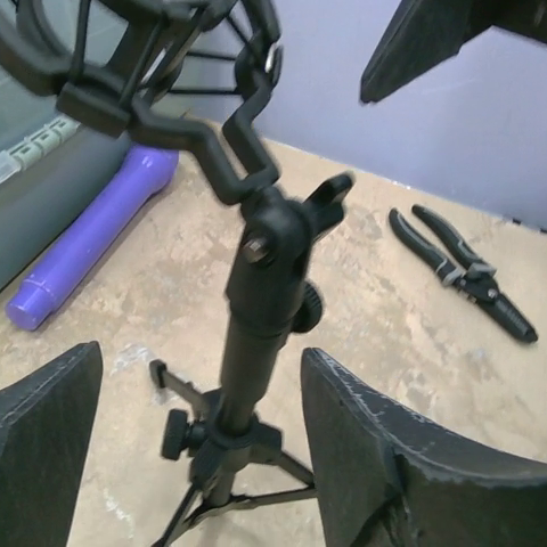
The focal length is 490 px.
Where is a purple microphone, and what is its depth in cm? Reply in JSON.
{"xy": [148, 168], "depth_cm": 44.2}
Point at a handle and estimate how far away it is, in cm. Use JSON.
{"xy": [430, 255], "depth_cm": 44.0}
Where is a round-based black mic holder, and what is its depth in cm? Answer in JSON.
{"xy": [108, 94], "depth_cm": 11.6}
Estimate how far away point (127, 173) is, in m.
0.433
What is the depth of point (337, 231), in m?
0.465
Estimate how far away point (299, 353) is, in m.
0.355
